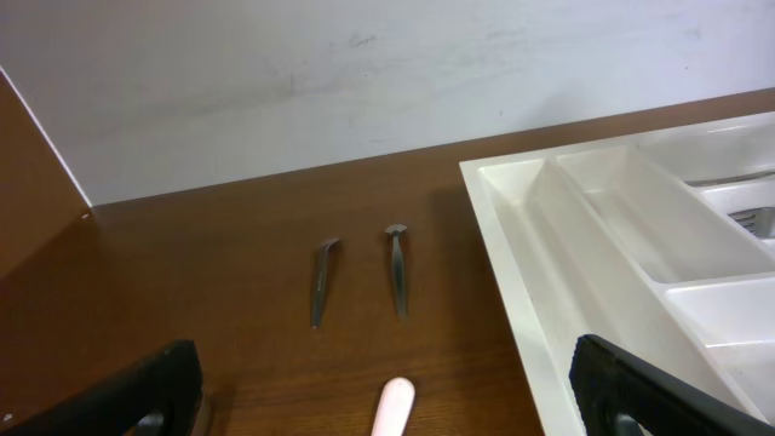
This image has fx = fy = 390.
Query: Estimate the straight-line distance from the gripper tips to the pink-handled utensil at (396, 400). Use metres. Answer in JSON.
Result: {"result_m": 0.182}
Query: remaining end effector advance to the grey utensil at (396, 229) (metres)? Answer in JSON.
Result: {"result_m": 0.312}
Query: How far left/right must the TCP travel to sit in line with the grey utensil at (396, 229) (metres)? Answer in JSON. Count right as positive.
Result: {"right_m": 0.008}
